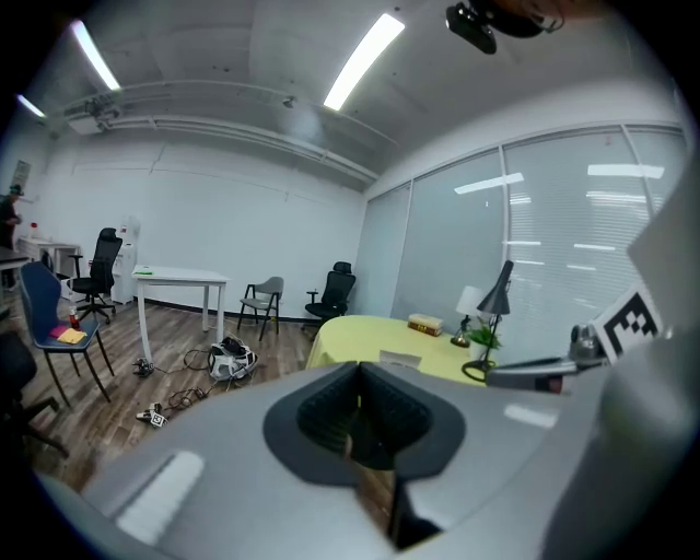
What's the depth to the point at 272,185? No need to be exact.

Around 93 inches

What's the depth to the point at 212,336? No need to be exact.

Around 63 inches

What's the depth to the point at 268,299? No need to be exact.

Around 94 inches

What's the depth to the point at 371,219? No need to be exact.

Around 108 inches

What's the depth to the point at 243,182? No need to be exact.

Around 85 inches

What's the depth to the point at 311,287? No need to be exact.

Around 110 inches

